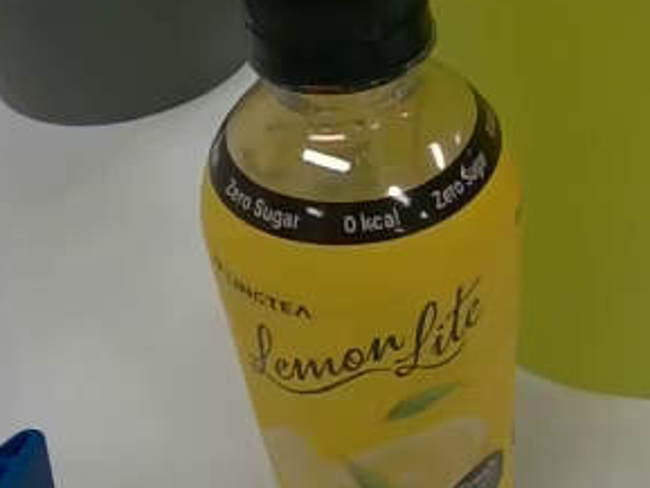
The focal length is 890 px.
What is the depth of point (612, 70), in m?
0.213
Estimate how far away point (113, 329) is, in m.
0.358
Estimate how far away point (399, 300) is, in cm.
15.3
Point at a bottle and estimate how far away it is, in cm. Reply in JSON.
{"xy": [360, 237], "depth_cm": 14.7}
